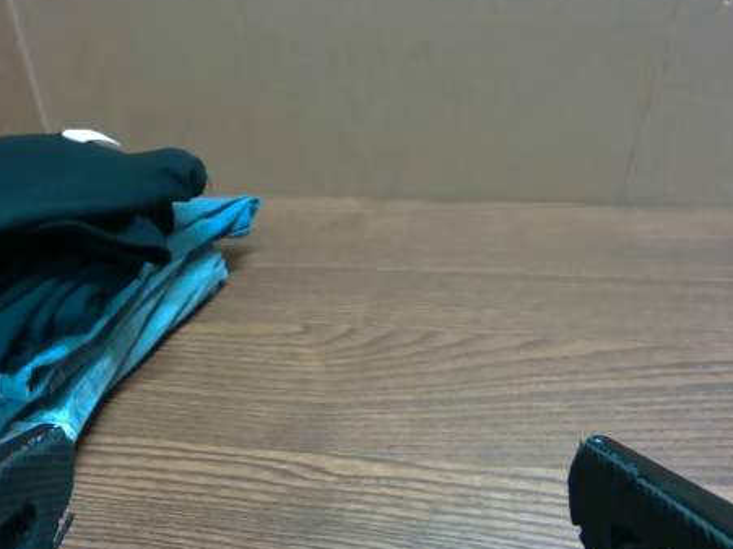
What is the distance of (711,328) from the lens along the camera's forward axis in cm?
41.3

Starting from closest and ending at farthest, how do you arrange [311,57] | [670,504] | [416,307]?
[670,504] < [416,307] < [311,57]

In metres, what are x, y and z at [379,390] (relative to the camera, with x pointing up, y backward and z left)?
(-0.076, -0.348, -0.008)

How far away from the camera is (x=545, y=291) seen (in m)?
0.455

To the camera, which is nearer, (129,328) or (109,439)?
(109,439)

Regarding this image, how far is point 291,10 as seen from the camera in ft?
1.721

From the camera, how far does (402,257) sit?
0.502 meters

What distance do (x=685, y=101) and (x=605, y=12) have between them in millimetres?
127

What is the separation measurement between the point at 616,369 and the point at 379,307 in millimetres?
174

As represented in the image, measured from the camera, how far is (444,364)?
372 mm

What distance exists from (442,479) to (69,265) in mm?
233

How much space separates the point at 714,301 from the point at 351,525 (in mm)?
354

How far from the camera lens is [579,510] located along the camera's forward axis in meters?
0.097

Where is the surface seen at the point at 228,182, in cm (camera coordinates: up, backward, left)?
(11.1, -62.5, 16.7)

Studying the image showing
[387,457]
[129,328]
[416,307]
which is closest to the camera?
[387,457]

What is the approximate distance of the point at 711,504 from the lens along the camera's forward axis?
0.071 metres

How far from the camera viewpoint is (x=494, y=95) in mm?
561

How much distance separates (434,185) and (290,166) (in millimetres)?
169

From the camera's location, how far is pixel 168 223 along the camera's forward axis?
358mm

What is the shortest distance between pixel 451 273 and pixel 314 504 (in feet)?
0.842

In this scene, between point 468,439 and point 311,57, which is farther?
point 311,57

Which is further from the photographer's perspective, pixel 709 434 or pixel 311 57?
pixel 311 57

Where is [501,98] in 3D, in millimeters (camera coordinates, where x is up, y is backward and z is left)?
(185, -561, -140)
